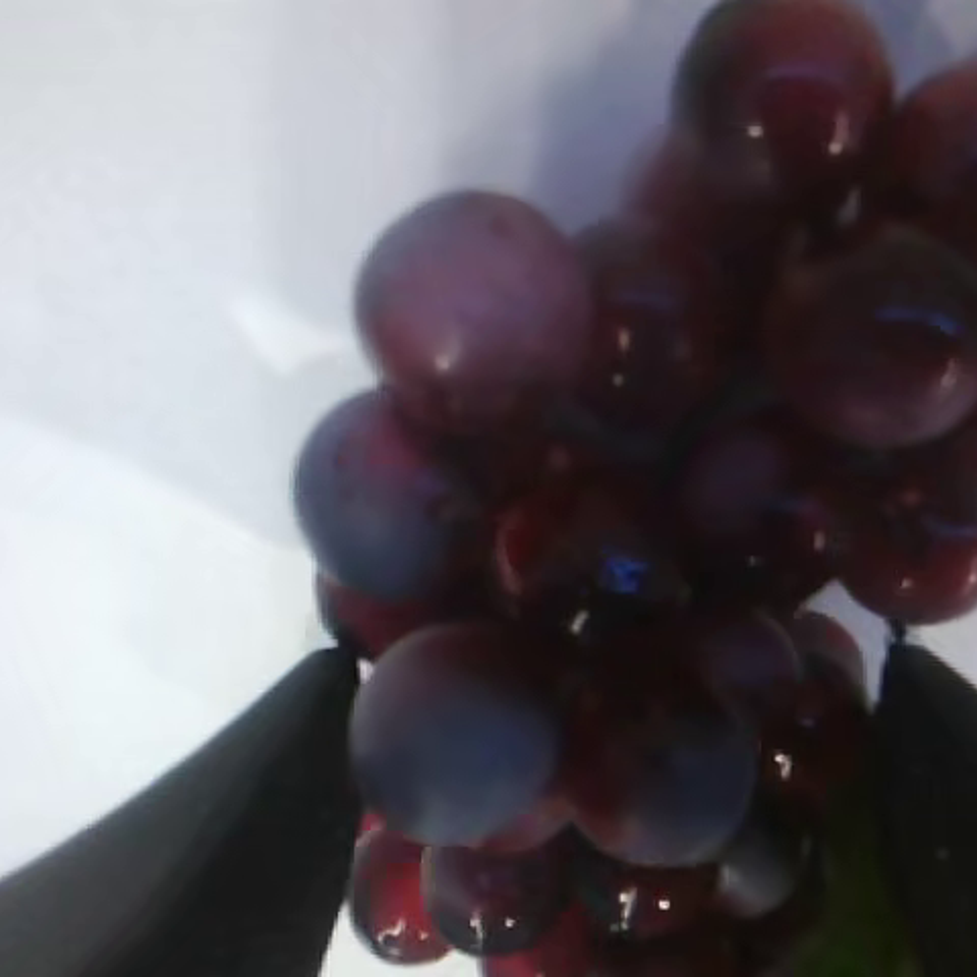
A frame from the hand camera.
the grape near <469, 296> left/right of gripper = left
